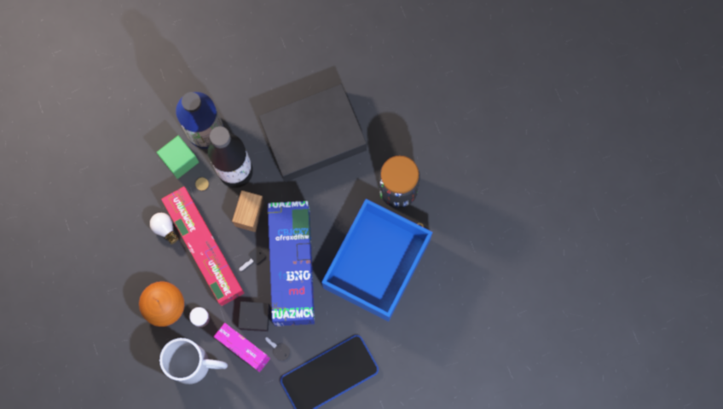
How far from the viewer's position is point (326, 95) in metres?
2.104

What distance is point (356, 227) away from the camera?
6.789ft

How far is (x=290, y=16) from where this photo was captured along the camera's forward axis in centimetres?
218.4

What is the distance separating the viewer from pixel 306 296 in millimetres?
2011

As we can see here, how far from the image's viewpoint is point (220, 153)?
6.390 feet

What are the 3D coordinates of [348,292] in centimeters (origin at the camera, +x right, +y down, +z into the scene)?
(-2.2, 14.4, 201.2)

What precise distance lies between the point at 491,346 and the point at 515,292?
100 millimetres

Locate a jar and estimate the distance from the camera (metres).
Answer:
(399, 181), 1.997 metres

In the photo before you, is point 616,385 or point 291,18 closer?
point 616,385

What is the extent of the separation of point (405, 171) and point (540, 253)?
284 millimetres

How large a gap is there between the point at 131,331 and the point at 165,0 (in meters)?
0.592

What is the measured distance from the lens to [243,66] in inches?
85.26

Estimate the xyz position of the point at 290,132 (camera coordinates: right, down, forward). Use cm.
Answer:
(-12.1, -12.2, 209.1)

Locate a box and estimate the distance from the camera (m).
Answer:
[313, 133], 2.090 m

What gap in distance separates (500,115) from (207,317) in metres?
0.611

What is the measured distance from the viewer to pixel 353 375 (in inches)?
80.46

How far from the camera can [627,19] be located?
2.179m
